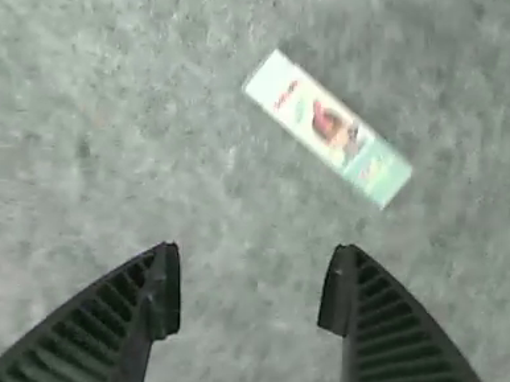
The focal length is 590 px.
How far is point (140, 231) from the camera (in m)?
0.21
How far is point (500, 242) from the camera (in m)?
0.21
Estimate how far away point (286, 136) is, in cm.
20.3
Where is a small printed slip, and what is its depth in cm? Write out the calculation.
Location: (282, 86)
Opposite edges: (258, 68), (399, 190)
Apparent size = sqrt((399 - 258)^2 + (190 - 68)^2) = 186 px
Physical size: about 6.5 cm
Distance = focal length * physical size / apparent size = 590 * 6.5 / 186 = 20.6 cm
